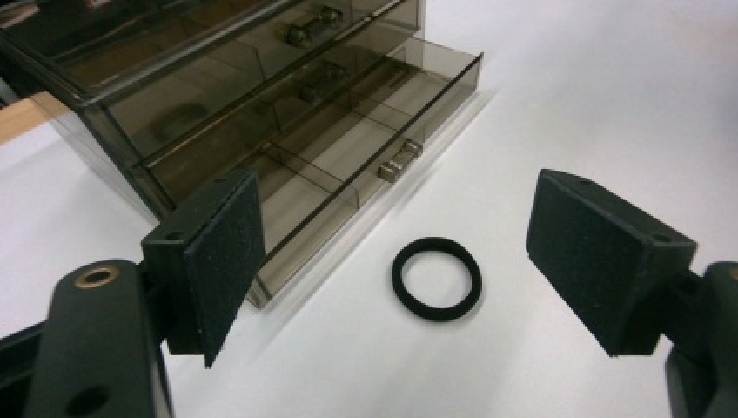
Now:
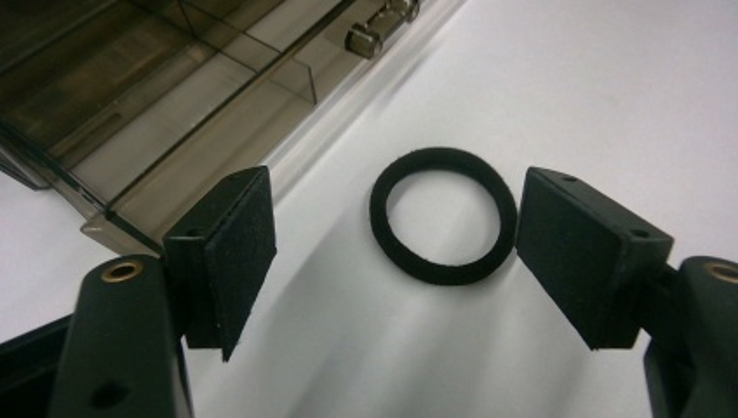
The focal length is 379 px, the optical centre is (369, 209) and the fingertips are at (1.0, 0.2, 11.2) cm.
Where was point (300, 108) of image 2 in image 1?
[348, 211]
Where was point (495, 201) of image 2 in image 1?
[469, 270]
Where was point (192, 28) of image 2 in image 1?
[281, 158]
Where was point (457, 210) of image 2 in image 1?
[446, 277]
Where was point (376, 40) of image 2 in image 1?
[396, 171]
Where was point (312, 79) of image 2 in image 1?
[357, 194]
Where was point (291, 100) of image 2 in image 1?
[343, 205]
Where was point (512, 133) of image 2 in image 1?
[482, 227]
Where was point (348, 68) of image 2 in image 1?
[377, 187]
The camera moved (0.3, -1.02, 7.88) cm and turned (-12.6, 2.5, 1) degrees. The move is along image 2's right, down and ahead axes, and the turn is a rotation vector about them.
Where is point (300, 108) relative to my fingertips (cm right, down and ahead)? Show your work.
In image 1: (348, 211)
Lens distortion: small
With the camera's turn undone = (348, 211) rotated by (12.6, -2.5, -1) degrees = (330, 127)
Disparity in x = 330 - 300 = 30 px
Pixels from centre = 330 - 369 = -39 px
Depth = (focal length · move right - pixels from centre · move ahead) / disparity = (379 · 0.3 - (-39) · 7.88) / 30 = (113.7 - (-307.32)) / 30 = 421.02 / 30 = 14.0 cm
Right of the camera = (x - centre x) · depth / focal length = (300 - 369) · 14.0 / 379 = -2.5 cm
Down from the camera = (y - centre y) · depth / focal length = (108 - 209) · 14.0 / 379 = -3.7 cm
From the fingertips = (right, down, depth) - fingertips = (-2.5, -3.7, 14.0) - (1.0, 0.2, 11.2) = (-3.5, -3.9, 2.8) cm
Between the fingers? no
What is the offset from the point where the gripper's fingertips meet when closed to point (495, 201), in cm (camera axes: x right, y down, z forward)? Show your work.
In image 1: (469, 270)
Lens distortion: small
With the camera's turn undone = (469, 270) rotated by (12.6, -2.5, -1) degrees = (451, 184)
Disparity in x = 451 - 495 = -44 px
Pixels from centre = 451 - 369 = 82 px
Depth = (focal length · move right - pixels from centre · move ahead) / disparity = (379 · 0.3 - 82 · 7.88) / (-44) = (113.7 - 646.16) / (-44) = -532.46 / (-44) = 12.1 cm
Right of the camera = (x - centre x) · depth / focal length = (495 - 369) · 12.1 / 379 = 4.0 cm
Down from the camera = (y - centre y) · depth / focal length = (201 - 209) · 12.1 / 379 = -0.3 cm
From the fingertips = (right, down, depth) - fingertips = (4.0, -0.3, 12.1) - (1.0, 0.2, 11.2) = (3.0, -0.5, 0.9) cm
Between the fingers? maybe
